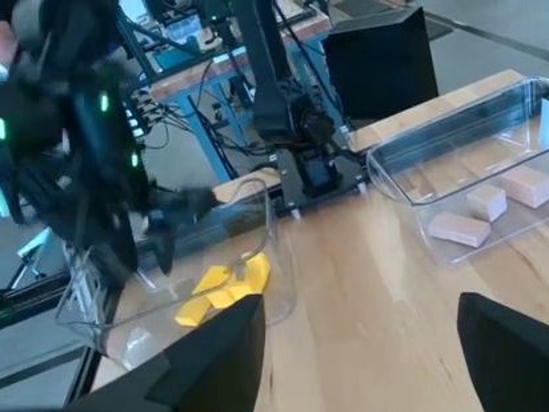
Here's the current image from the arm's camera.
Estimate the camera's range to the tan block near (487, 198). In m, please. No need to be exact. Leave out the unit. 0.48
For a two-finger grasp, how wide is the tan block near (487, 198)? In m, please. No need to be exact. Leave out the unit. 0.04
